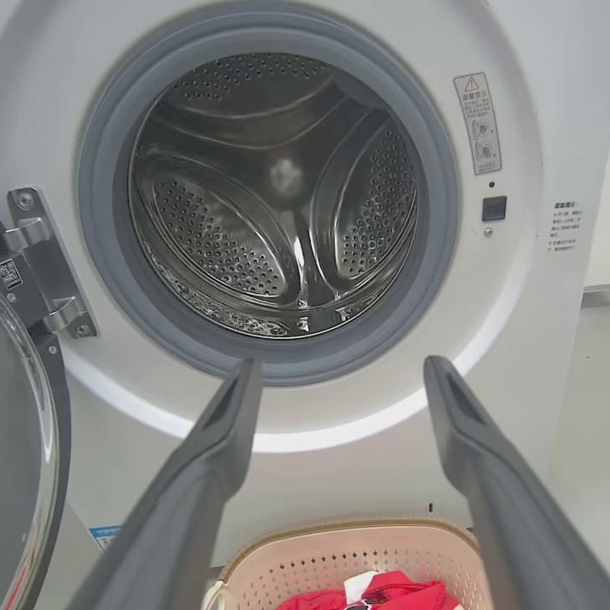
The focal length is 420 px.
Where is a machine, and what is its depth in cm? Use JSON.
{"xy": [285, 179], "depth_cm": 42.0}
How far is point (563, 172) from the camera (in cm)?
35.1
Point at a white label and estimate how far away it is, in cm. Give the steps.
Position in the image: (473, 90)
Opposite edges: (469, 74), (490, 171)
Apparent span = √((490 − 469)² + (171 − 74)²) = 99 px
Actual span ≈ 7.9 cm
Distance from the camera = focal length × actual span / apparent span = 420 × 7.9 / 99 = 33.5 cm
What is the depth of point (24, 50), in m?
0.286
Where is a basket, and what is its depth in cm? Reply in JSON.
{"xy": [299, 560], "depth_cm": 47.7}
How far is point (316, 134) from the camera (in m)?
0.399
